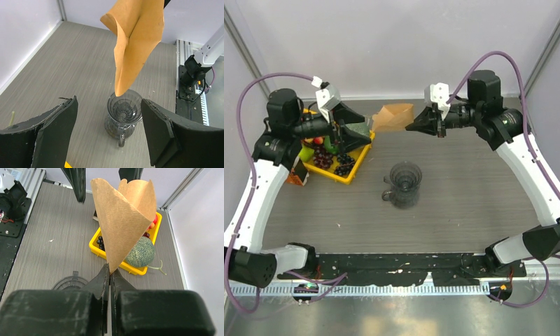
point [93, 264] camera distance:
549 millimeters
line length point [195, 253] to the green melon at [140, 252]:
334 millimeters
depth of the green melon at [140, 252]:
467 millimeters
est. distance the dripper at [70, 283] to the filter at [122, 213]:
292 millimeters
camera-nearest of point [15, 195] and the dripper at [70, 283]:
the dripper at [70, 283]
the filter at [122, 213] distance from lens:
98 millimeters
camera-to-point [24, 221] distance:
541 millimeters
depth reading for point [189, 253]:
666 millimeters
